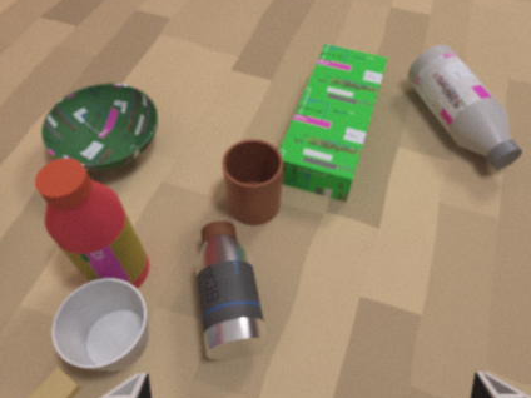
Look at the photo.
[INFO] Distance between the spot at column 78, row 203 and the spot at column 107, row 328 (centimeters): 13 cm
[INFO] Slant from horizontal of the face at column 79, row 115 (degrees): 49°
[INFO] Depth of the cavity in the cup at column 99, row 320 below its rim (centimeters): 4 cm
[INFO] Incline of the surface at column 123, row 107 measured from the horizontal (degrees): 48°
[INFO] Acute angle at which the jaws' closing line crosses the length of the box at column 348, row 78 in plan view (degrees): 72°
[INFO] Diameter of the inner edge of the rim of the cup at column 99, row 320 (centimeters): 6 cm
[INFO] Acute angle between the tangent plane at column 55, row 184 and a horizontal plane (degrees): 0°
